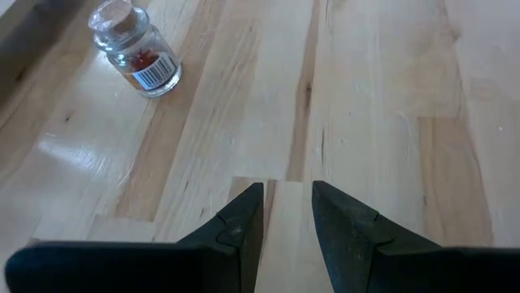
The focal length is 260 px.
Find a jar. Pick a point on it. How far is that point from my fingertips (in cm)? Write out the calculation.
Where the fingertips would meet: at (286, 194), depth ≈ 11.0 cm
Jar: at (141, 56), depth ≈ 18.0 cm
Forward = object depth - fingertip depth = 18.0 - 11.0 = 7.0 cm
Right of the fingertips ≈ -9.3 cm
Down from the fingertips ≈ -8.2 cm
Straight-line distance = √(forward² + right² + down²) = √(7.0² + (-9.3)² + (-8.2)²) = 14.2 cm
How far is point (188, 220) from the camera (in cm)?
15.6
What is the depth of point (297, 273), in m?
0.13
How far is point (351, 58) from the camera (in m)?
0.19
